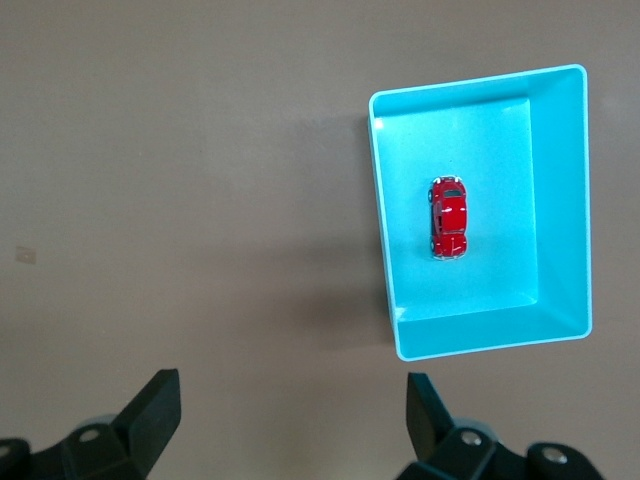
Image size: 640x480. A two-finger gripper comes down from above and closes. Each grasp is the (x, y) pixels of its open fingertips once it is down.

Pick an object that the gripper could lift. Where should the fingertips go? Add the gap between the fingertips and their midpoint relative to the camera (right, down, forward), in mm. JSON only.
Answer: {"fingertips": [[416, 221], [474, 216]], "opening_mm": 79, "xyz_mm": [169, -31, 531]}

